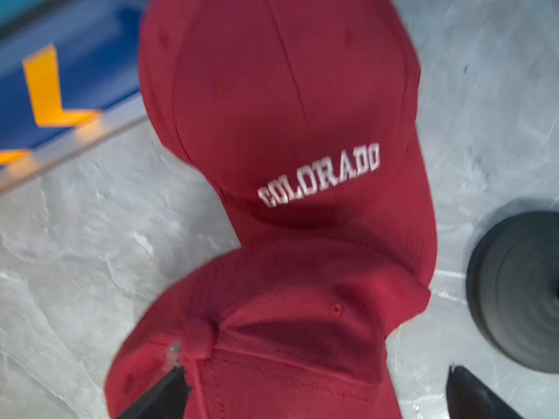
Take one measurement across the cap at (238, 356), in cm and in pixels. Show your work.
Physical size ≈ 14.8 cm
Edge pixels: (116, 356), (386, 356)
Apparent size = 386 - 116 = 270 px
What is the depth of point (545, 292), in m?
0.192
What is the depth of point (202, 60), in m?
0.135
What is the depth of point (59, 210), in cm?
24.7
